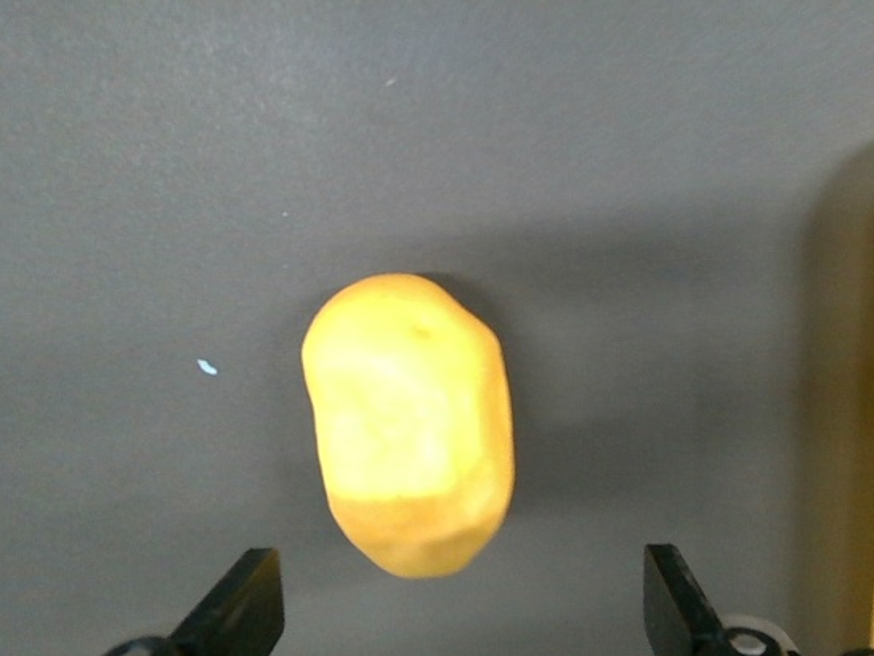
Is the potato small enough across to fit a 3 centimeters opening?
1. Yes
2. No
2
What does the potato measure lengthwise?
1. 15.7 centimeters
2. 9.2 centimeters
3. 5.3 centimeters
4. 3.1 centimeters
2
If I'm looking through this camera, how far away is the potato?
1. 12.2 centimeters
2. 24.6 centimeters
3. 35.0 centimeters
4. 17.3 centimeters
4
